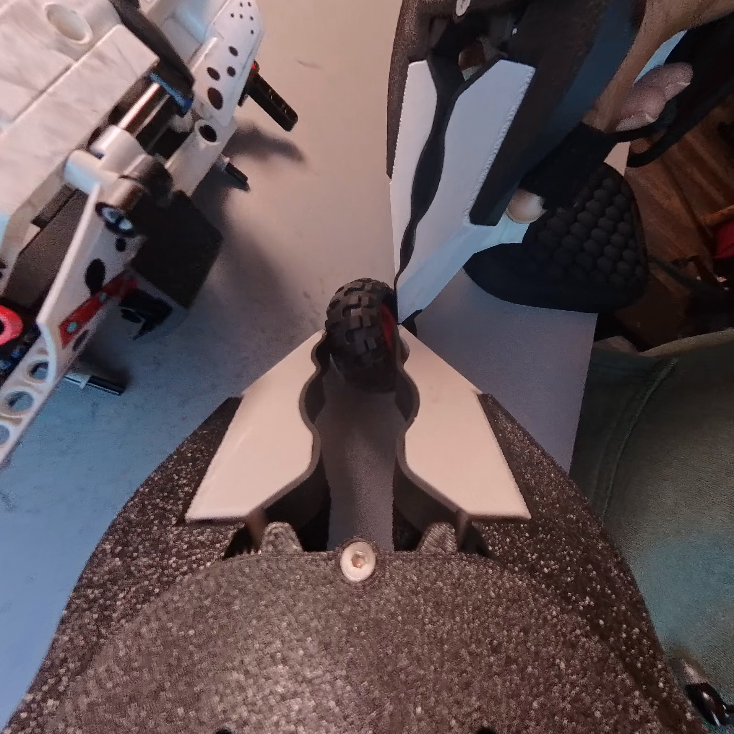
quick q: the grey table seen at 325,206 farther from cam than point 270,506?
Yes
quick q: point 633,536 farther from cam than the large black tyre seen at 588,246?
No
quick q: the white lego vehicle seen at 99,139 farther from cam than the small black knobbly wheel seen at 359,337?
No
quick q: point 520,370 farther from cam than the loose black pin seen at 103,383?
Yes
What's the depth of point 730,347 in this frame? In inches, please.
7.9 inches
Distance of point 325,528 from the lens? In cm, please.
14.8 centimeters
